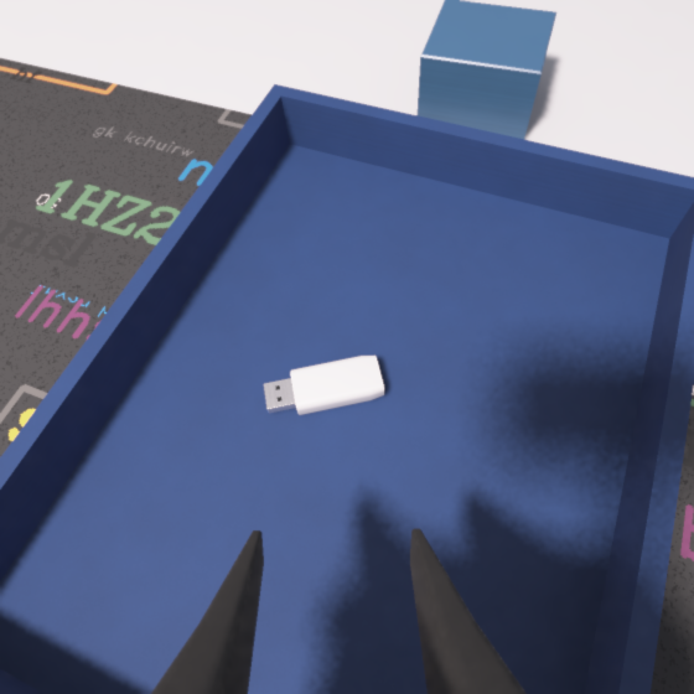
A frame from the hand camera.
Figure out the depth difference between the surface at (37, 331) and the closer tray at (464, 443)
Answer: Approximately 0.043 m.
Which sits closer to the camera, the plug at (326, 386) or the box at (483, 66), in this frame?
Answer: That's the plug.
What distance separates the surface at (216, 203) from the camera?
Answer: 0.266 m or so.
how far away is the surface at (119, 415) from the camera in this shot
Answer: About 0.240 m.
How much extra depth does the surface at (316, 169) have over the surface at (86, 444)?
Answer: Looks like 0.076 m.
Tell me how far it is between the box at (483, 66) and the plug at (326, 386).
Answer: 0.182 m or so.
Please verify whether the lens is less than 0.096 m from the surface at (51, 573).
Answer: No.
